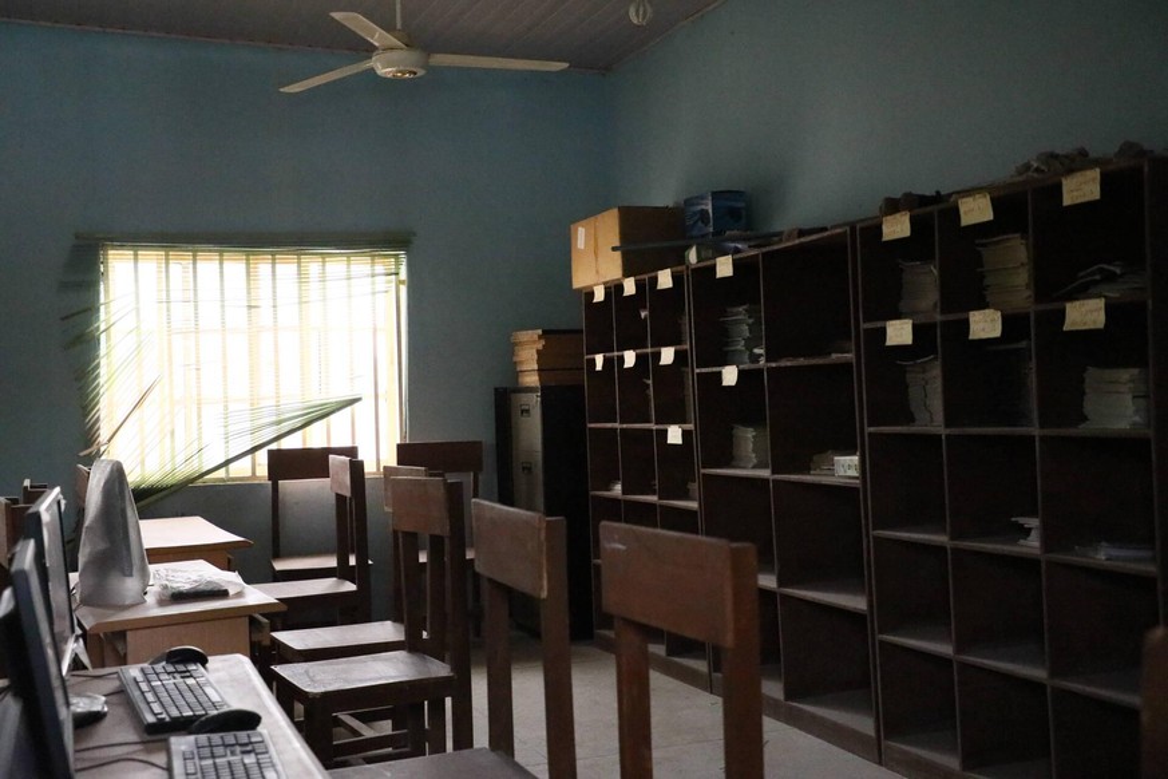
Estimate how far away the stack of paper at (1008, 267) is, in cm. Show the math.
Opposite edges: (1005, 234), (1005, 310)
True size ≈ 22.0 cm
Size in the image = 310 − 234 = 76 px
Focal length ≈ 1160 px
Distance = focal length × true size ÷ size in the image = 1160 × 22.0 ÷ 76 = 335.8 cm
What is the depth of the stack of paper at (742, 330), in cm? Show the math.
Opposite edges: (742, 304), (742, 365)
True size ≈ 24.6 cm
Size in the image = 365 − 304 = 61 px
Distance = focal length × true size ÷ size in the image = 1160 × 24.6 ÷ 61 = 467.8 cm
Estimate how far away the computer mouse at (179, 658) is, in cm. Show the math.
Opposite edges: (149, 661), (207, 664)
True size ≈ 11.9 cm
Size in the image = √((207 − 149)² + (664 − 661)²) = 58 px
Distance = focal length × true size ÷ size in the image = 1160 × 11.9 ÷ 58 = 238.0 cm
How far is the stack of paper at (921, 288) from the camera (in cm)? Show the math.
Opposite edges: (918, 261), (918, 316)
True size ≈ 17.9 cm
Size in the image = 316 − 261 = 55 px
Distance = focal length × true size ÷ size in the image = 1160 × 17.9 ÷ 55 = 377.5 cm
